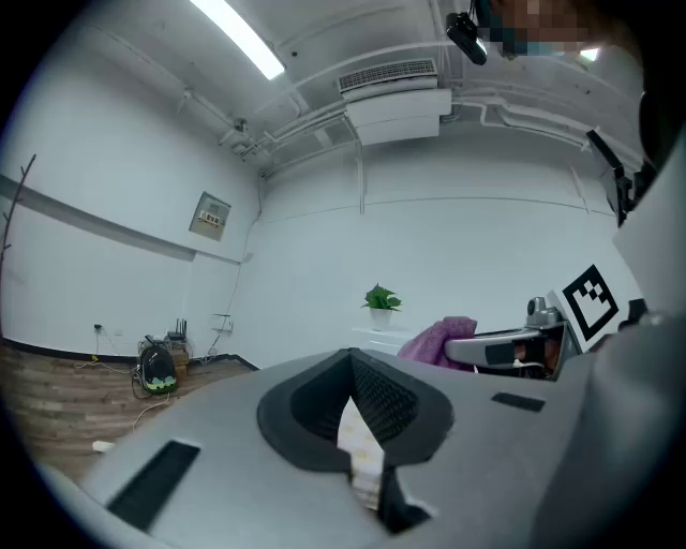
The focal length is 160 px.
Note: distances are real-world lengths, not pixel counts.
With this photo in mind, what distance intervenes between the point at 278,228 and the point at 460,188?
7.301 ft

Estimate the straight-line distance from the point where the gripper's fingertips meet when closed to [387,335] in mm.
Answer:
595

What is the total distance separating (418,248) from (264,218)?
2.231 m

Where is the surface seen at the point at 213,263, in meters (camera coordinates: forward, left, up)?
(1.841, 1.785, 0.118)

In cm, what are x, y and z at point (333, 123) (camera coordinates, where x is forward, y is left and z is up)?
(157.7, 14.4, 182.5)

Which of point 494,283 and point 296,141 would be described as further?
point 296,141

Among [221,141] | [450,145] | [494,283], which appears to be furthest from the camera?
[221,141]

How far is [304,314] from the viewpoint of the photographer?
1659 millimetres

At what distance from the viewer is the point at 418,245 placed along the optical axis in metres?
1.355

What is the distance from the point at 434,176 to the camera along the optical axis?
1411 millimetres

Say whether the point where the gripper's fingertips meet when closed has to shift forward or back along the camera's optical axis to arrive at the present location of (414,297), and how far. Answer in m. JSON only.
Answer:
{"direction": "forward", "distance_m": 1.178}

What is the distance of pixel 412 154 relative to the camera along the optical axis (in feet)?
5.113

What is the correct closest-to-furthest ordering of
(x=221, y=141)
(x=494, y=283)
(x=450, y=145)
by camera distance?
(x=494, y=283), (x=450, y=145), (x=221, y=141)

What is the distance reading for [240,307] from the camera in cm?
212.1

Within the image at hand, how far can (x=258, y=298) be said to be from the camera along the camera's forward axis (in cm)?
199.1

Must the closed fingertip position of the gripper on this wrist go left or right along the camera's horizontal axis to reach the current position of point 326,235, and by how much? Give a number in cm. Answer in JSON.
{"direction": "left", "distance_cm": 22.0}

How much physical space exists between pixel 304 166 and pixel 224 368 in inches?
121.30

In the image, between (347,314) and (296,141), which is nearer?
(347,314)

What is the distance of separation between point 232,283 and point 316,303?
1.440 meters

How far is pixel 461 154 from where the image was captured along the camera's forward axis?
4.347ft

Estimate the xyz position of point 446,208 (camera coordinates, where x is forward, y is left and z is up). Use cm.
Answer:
(131.3, -94.0, 59.2)

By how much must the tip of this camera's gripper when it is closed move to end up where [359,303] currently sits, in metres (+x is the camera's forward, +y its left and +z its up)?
(1.347, -0.121, -0.240)

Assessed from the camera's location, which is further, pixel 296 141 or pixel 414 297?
pixel 296 141

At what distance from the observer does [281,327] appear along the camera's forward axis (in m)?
1.753

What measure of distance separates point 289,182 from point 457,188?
2.238 metres

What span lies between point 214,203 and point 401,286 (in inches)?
99.38

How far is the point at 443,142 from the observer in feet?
4.698
